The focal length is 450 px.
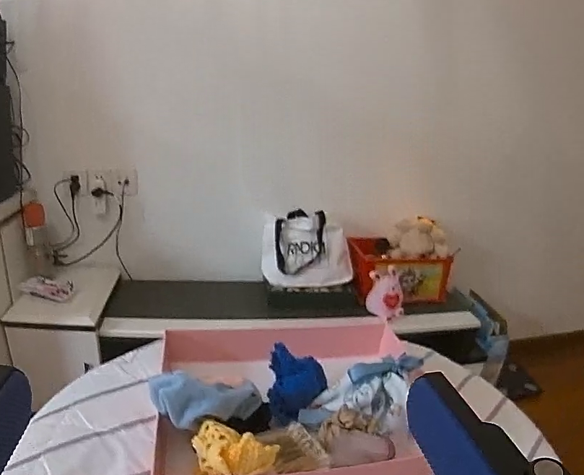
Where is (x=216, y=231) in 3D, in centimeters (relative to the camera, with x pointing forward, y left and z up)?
(167.1, 28.2, 2.3)

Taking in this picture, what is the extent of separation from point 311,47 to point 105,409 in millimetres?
1403

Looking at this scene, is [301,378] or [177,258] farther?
[177,258]

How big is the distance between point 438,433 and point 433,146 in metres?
1.73

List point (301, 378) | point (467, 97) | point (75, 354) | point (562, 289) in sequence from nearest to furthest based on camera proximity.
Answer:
point (301, 378), point (75, 354), point (467, 97), point (562, 289)

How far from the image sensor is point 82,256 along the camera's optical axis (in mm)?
1615

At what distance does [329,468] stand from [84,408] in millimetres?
297

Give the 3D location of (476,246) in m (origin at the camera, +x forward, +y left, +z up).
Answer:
(1.863, -0.807, -0.036)

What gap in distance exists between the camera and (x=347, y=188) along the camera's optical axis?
5.570 feet

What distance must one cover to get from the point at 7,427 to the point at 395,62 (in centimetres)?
171.6

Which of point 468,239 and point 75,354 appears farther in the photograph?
point 468,239

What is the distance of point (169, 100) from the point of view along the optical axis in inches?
59.24

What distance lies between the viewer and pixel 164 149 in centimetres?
155.2

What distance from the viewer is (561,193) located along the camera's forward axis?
185.4cm

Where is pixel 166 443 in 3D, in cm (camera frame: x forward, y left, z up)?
(43.4, 12.9, -22.1)

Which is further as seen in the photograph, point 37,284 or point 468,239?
point 468,239

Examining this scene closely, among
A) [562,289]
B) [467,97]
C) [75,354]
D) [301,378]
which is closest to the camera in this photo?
[301,378]

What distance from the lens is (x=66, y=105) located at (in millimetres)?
1445

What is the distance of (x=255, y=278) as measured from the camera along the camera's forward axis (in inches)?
68.93

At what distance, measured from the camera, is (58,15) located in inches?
52.85

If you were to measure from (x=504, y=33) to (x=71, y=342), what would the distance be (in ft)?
6.61

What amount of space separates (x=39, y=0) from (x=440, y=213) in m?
1.77

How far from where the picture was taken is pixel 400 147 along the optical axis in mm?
1680
